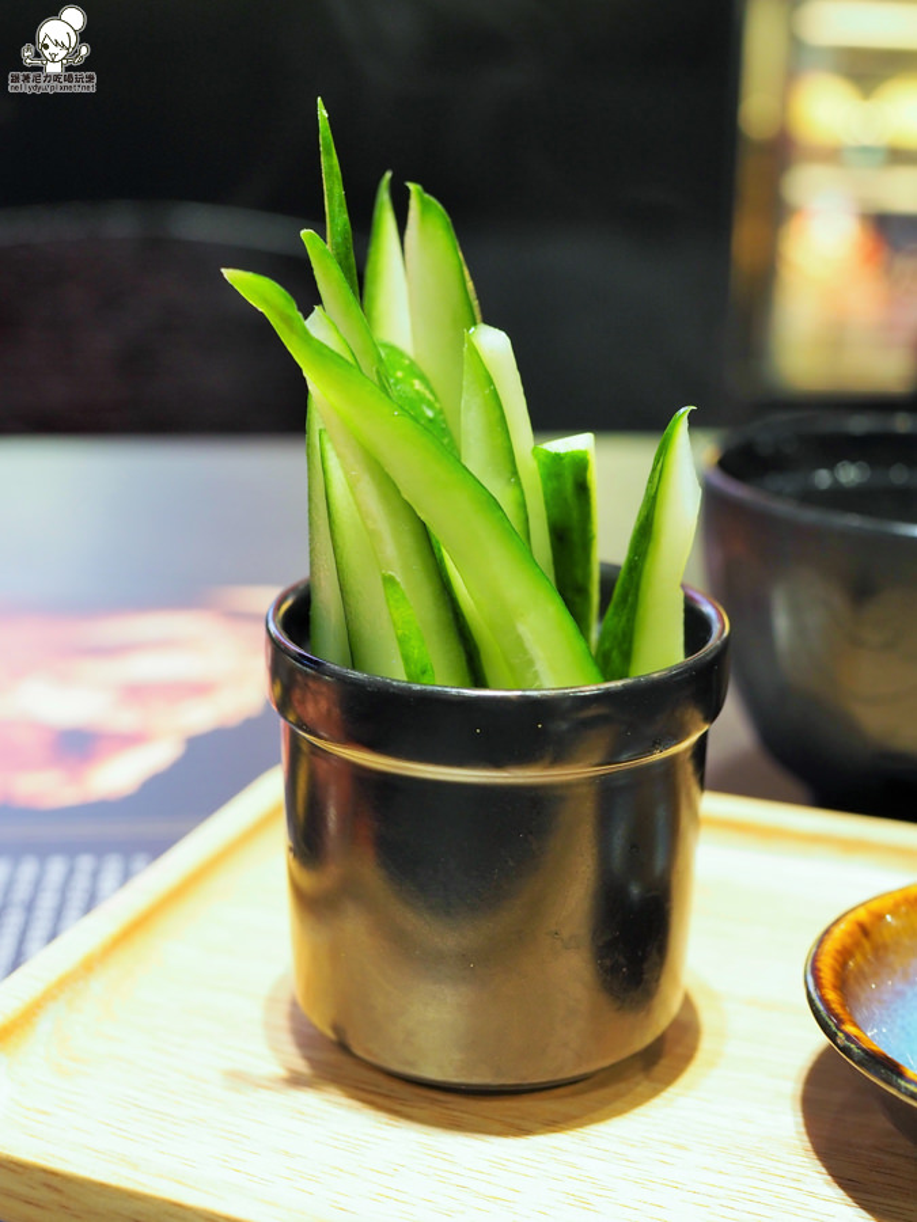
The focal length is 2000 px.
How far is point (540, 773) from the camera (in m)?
0.32
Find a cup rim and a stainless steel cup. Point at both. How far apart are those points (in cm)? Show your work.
Cup rim: pixel (495, 694), depth ≈ 31.3 cm
Stainless steel cup: pixel (492, 860), depth ≈ 32.5 cm
Gap in the image plane ≈ 2.8 cm
Depth gap = 32.5 − 31.3 = 1.2 cm
Straight-line distance = √(gap in the image plane² + depth gap²) = √(2.8² + 1.2²) = 3.0 cm
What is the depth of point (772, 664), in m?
0.43
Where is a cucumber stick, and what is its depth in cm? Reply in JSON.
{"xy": [444, 508], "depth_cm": 31.2}
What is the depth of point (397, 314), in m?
0.36
